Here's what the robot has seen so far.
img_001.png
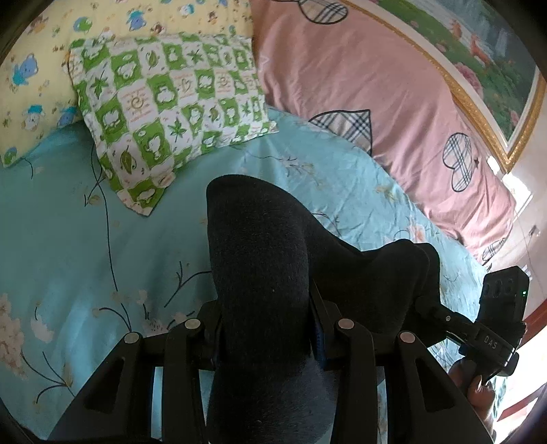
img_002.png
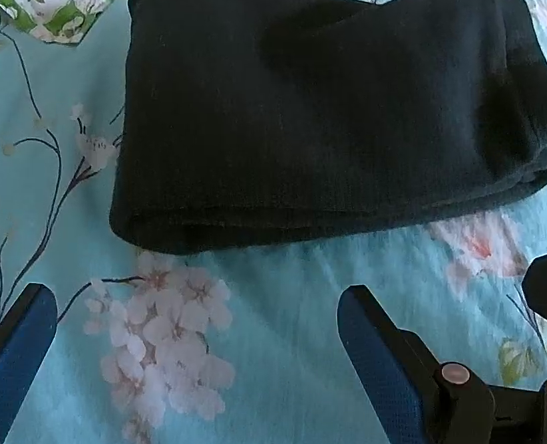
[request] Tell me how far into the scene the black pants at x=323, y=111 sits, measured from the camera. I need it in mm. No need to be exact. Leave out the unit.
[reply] 163
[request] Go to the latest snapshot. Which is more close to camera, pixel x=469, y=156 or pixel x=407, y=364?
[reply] pixel x=407, y=364
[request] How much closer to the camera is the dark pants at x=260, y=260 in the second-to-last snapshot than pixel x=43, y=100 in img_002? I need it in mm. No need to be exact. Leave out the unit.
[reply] 112
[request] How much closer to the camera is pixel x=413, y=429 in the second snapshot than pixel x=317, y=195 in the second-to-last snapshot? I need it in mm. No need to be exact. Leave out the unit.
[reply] 263
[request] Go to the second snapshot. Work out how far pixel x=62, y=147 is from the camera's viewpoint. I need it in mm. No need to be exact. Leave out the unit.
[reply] 194
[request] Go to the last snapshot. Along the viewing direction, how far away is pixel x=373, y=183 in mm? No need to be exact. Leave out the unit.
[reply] 159
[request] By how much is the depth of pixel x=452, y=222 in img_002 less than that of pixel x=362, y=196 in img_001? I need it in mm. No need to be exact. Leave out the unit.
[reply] 201
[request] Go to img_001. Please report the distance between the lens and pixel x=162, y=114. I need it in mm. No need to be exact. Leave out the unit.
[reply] 184
